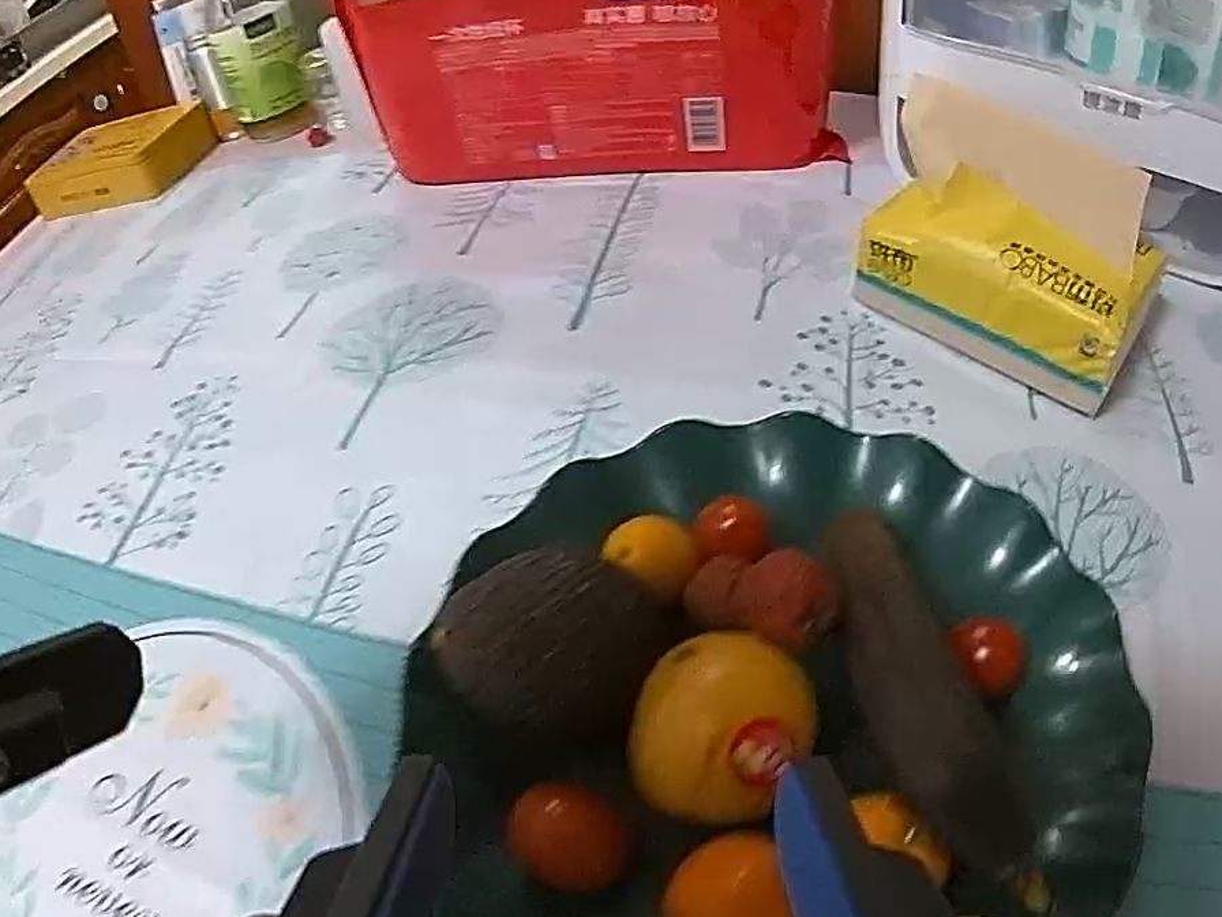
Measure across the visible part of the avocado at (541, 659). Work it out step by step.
Actual size ≈ 6.1 cm
Edges: (481, 721), (627, 571)
Apparent size = √((627 − 481)² + (721 − 571)²) = 209 px
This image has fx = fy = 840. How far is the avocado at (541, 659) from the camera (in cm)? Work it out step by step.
Distance = focal length × actual size / apparent size = 840 × 6.1 / 209 = 24.5 cm
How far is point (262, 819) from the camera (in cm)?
26.5
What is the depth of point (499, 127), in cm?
45.6
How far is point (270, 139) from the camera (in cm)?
60.9
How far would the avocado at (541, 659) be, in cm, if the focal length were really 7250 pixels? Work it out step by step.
Distance = focal length × actual size / apparent size = 7250 × 6.1 / 209 = 211.6 cm
